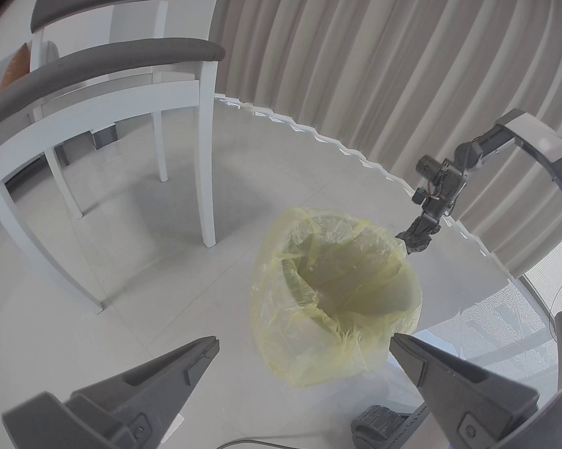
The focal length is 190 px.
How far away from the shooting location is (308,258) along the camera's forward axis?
307mm

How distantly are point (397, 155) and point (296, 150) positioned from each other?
0.698 m

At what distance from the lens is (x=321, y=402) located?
0.936ft

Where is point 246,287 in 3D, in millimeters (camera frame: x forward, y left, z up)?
(445, 87, -153)

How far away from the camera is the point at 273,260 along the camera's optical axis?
223 mm

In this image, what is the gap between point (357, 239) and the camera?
1.032ft

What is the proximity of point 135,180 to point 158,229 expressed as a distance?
0.295 metres

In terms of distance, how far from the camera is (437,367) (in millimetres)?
42

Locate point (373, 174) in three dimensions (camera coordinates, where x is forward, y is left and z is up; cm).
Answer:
(114.0, -60.2, 34.4)

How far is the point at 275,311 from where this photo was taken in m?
0.187

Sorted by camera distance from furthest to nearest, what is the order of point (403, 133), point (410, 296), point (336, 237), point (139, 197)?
1. point (403, 133)
2. point (139, 197)
3. point (336, 237)
4. point (410, 296)

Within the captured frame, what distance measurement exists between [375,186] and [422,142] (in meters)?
0.499

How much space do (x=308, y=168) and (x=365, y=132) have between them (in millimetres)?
632

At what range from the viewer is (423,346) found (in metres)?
0.057

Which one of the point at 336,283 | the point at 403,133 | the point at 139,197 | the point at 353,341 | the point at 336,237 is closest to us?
the point at 353,341

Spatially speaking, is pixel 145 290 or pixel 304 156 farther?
pixel 304 156

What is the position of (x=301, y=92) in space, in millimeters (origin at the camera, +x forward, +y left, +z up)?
(1270, -135, 1009)

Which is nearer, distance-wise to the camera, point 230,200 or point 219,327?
point 219,327

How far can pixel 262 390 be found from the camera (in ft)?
0.946

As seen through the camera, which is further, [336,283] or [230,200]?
[230,200]

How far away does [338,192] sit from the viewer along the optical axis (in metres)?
0.856

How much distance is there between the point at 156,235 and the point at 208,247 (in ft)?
0.524

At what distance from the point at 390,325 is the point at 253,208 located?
545 mm
